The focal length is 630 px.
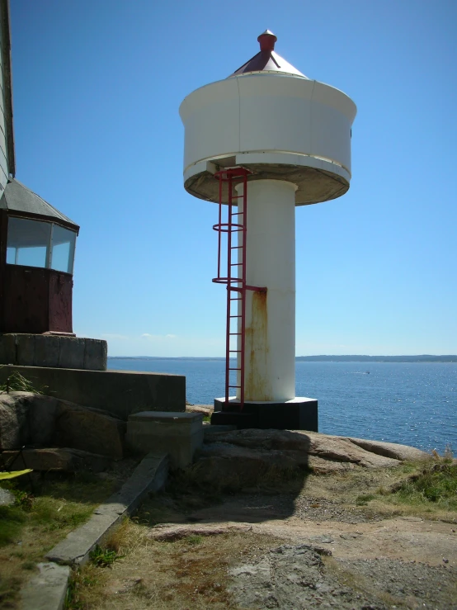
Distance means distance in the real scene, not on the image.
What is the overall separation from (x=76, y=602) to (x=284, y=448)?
21.3ft

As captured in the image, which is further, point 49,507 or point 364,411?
point 364,411

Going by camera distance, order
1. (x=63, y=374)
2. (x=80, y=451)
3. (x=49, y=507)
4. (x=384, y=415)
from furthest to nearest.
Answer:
(x=384, y=415) → (x=63, y=374) → (x=80, y=451) → (x=49, y=507)

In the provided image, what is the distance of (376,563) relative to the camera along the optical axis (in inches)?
234

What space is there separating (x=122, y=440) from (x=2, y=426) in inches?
84.0

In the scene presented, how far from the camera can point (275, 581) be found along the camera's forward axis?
5.52m

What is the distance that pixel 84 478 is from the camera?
27.4ft

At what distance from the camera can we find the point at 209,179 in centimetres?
1397

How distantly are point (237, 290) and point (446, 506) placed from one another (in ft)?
19.7

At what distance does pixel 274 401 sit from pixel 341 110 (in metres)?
6.46

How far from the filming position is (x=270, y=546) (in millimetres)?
6359

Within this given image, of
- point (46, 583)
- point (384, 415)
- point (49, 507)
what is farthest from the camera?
point (384, 415)

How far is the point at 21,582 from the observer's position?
199 inches

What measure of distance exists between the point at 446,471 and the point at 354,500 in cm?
171

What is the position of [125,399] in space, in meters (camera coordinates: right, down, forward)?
(-1.75, 1.61, 10.77)

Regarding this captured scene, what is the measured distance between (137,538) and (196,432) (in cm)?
363

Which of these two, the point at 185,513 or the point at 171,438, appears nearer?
the point at 185,513

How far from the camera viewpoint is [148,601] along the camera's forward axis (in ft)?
17.1

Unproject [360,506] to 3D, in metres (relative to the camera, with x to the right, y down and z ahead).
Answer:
(1.84, 2.82, 8.88)

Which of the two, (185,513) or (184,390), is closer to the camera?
(185,513)

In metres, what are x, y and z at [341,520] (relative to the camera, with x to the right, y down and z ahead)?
(1.47, 2.82, 8.30)

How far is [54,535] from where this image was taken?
6.29 meters

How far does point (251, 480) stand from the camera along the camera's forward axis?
400 inches
